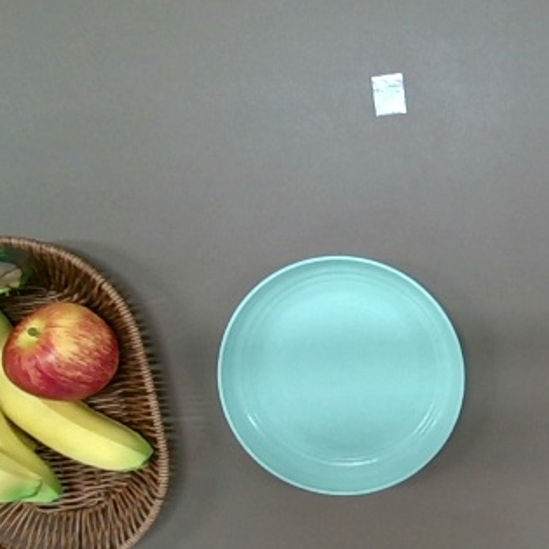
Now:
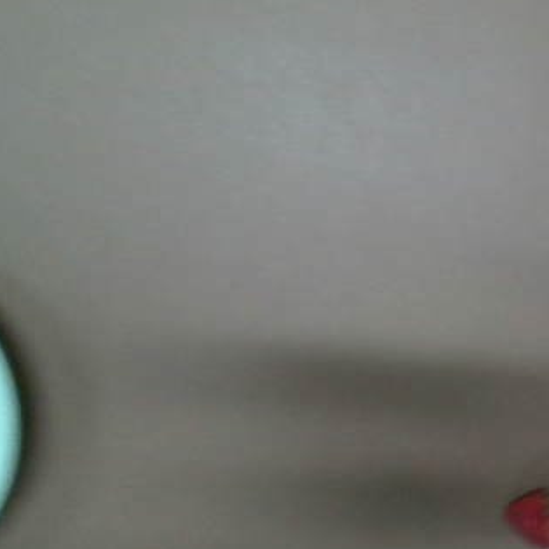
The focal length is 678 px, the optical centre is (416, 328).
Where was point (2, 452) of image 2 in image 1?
[449, 387]
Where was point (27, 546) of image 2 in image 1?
[459, 450]
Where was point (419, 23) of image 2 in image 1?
out of view
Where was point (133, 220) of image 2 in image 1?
[513, 222]
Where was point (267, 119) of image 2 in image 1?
out of view
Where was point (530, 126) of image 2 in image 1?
out of view
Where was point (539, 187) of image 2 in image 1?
out of view
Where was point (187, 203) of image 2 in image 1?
[547, 205]
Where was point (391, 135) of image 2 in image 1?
out of view
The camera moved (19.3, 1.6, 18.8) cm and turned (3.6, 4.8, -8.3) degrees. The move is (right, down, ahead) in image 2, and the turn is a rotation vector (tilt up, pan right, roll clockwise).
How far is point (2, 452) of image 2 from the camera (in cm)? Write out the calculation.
Match in image 1: (449, 387)
Lens distortion: small
With the camera's turn undone = (449, 387) rotated by (-3.6, -4.8, 8.3) degrees = (380, 430)
Parallax in x = 380 - 2 = 378 px
Pixels from centre = 380 - 416 = -36 px
Depth = (focal length · move right - pixels from centre · move ahead) / parallax = (678 · 19.3 - (-36) · 18.8) / 378 = (13085.4 - (-676.8)) / 378 = 13762.2 / 378 = 36.4 cm
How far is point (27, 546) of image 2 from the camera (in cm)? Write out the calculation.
Match in image 1: (459, 450)
Lens distortion: too large to triangulate
Depth ≈ 38.2 cm
